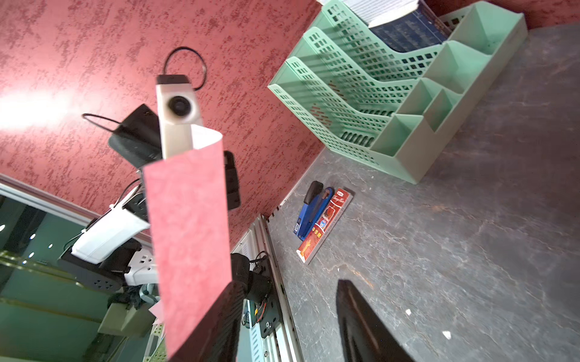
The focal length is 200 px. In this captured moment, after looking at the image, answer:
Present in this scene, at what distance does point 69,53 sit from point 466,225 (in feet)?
3.04

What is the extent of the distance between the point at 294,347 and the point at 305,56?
0.66 metres

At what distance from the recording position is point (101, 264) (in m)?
0.40

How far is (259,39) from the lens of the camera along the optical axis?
0.61m

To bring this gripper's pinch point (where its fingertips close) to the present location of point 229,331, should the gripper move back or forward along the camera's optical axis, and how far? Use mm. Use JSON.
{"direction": "back", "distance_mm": 20}

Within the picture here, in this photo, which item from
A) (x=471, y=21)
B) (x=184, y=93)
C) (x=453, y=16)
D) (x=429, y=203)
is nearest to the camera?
(x=184, y=93)

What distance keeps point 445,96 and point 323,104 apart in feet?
1.01

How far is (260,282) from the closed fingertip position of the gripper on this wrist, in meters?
0.49

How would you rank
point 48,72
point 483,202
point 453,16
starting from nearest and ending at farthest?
point 483,202, point 453,16, point 48,72

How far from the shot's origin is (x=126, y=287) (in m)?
0.45

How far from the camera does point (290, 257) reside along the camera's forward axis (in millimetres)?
567

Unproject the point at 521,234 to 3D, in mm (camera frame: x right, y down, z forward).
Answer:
(295, 67, 253)

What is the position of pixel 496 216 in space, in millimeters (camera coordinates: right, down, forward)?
(290, 51, 279)

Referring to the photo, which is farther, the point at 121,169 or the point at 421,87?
the point at 121,169

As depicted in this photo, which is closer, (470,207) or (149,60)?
(470,207)

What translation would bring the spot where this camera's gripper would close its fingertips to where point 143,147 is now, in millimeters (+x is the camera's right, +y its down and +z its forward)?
(-189, -87, 172)

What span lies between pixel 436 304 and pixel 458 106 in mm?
311

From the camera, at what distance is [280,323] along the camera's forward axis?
0.47 meters

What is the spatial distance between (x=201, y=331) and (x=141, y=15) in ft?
2.39

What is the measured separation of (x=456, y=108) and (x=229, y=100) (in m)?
0.58

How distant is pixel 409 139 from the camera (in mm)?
345

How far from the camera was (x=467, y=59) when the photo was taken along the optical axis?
1.268ft

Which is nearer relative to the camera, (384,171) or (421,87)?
(421,87)

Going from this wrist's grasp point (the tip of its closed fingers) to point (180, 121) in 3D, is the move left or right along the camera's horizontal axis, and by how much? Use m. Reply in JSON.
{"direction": "left", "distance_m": 0.106}

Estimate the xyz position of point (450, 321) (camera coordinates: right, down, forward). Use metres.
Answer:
(0.213, 0.176, 0.263)

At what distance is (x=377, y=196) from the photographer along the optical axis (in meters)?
0.45

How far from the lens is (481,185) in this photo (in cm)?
31.0
